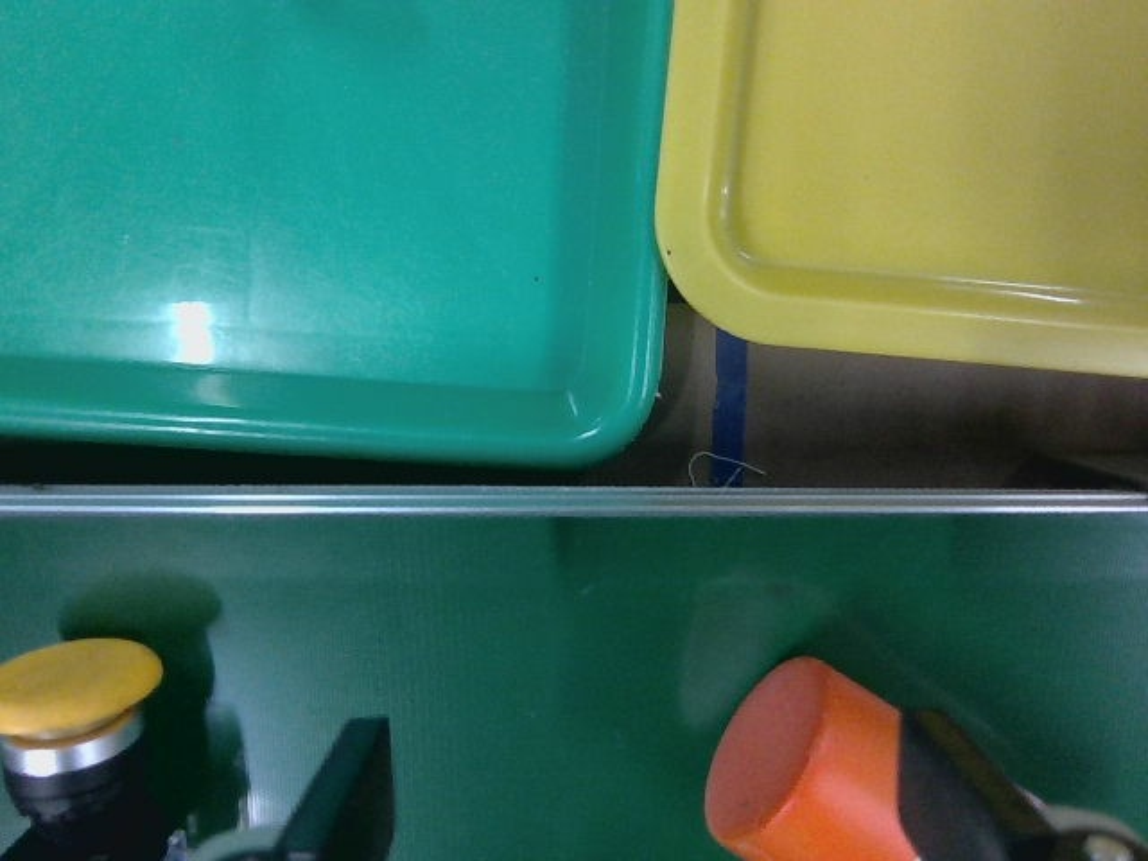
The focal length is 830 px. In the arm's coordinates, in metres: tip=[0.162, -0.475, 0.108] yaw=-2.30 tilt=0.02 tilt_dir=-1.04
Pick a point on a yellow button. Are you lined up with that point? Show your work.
Yellow button: pixel (65, 689)
Where the gripper would land: (627, 655)
Error right in the picture: about -0.129 m
Error up in the picture: about 0.000 m
Picture right, in the arm's axes = (cos(yaw), sin(yaw)) = (cos(-2.30), sin(-2.30)) = (-0.666, -0.746)
Picture up, in the arm's axes = (-sin(yaw), cos(yaw)) = (0.746, -0.666)
Move = error right * picture right + error up * picture up = -0.129 * (-0.666, -0.746) + 0.000 * (0.746, -0.666) = (0.086, 0.096) m
Target = tip + move = (0.162, -0.475) + (0.086, 0.096) = (0.248, -0.379) m
Length of the move = sqrt(0.086^2 + 0.096^2) = 0.129 m
Lined up (within 0.02 m)? 0.129 >= 0.02, so no
